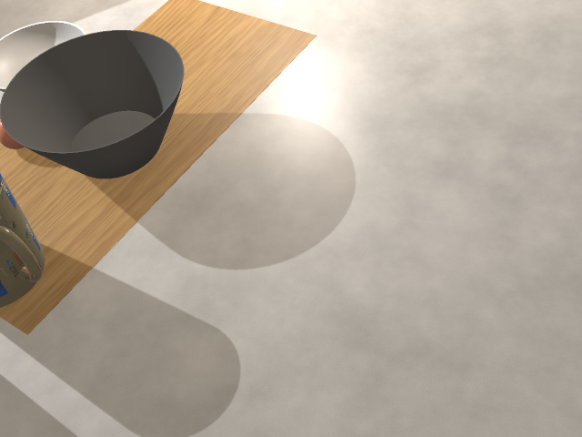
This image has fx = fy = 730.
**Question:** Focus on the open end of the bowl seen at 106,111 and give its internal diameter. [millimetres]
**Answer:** 177

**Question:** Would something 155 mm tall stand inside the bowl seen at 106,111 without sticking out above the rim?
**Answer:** No

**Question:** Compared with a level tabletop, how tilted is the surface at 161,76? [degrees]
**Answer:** 61

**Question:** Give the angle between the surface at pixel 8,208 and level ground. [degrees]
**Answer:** 89

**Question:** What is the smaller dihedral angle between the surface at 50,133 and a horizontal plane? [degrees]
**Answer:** 61

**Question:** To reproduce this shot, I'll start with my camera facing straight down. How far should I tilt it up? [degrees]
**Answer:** 41

